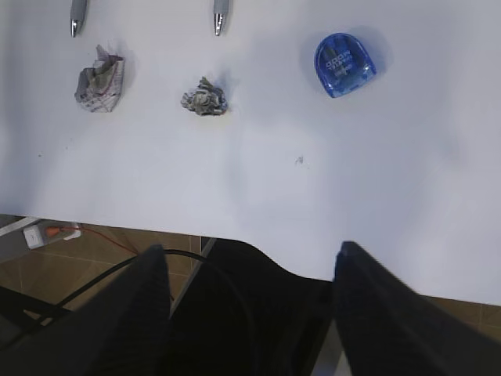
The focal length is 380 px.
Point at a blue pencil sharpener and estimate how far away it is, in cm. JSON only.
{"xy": [345, 66], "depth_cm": 26.6}
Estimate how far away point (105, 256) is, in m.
1.566
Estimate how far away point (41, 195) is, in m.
0.423
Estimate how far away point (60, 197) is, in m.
0.412
